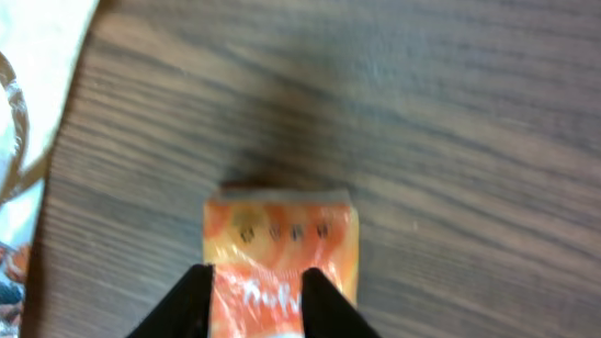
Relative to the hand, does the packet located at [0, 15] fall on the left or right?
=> Left.
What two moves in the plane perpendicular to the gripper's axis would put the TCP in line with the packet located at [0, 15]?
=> Left 8.9 cm and up 6.5 cm.
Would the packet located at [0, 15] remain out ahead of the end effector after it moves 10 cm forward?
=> No.
